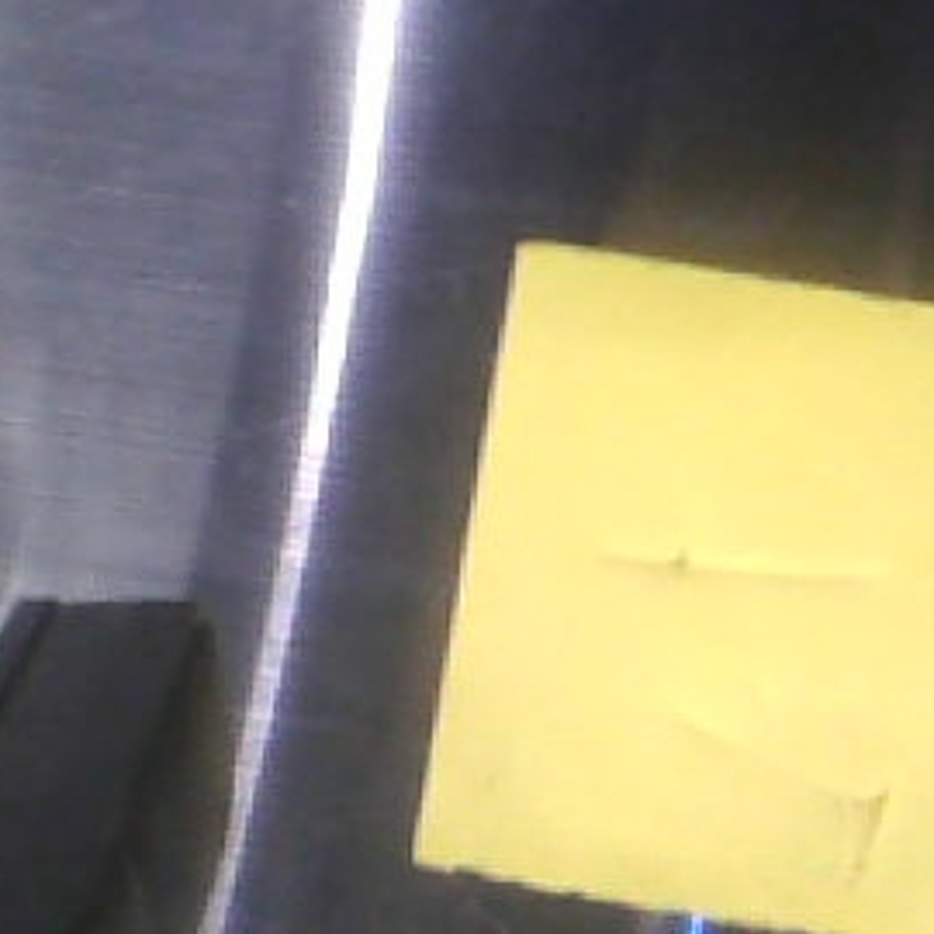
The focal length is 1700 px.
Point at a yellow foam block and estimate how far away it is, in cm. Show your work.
Position in the image: (752, 686)
Edges: (716, 914), (819, 293)
Size in the image = √((819 − 716)² + (914 − 293)²) = 629 px
Physical size ≈ 5.9 cm
Distance = focal length × physical size ÷ size in the image = 1700 × 5.9 ÷ 629 = 15.9 cm
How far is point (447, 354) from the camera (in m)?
0.23
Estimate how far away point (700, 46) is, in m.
0.22
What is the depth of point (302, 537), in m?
0.23
